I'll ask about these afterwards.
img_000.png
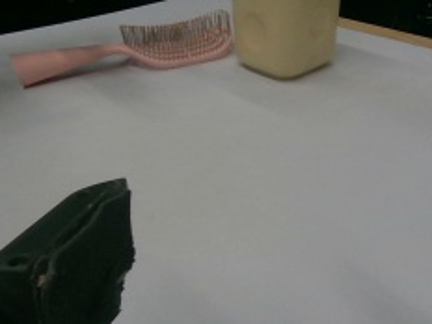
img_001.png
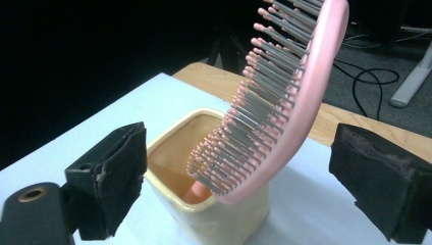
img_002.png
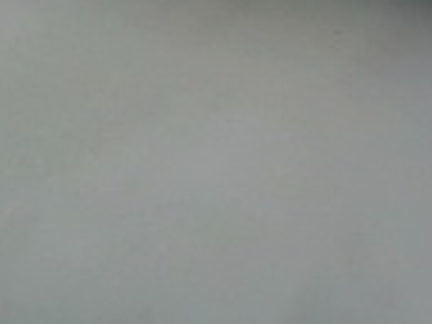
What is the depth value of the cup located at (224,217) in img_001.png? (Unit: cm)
~15.0cm
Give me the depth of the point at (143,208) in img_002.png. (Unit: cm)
~19.3cm
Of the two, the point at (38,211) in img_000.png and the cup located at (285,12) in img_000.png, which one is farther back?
the cup located at (285,12) in img_000.png
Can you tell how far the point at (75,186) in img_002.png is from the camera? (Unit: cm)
~19.5cm
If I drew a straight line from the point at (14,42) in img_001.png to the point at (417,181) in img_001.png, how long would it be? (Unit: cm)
~106.6cm
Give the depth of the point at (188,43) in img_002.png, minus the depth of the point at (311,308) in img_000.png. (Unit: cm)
8.4cm
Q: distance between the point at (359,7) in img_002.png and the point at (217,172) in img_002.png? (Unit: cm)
~14.2cm
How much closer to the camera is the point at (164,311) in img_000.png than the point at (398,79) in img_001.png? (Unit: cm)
102.9cm
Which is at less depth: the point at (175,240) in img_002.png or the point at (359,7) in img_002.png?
the point at (175,240) in img_002.png
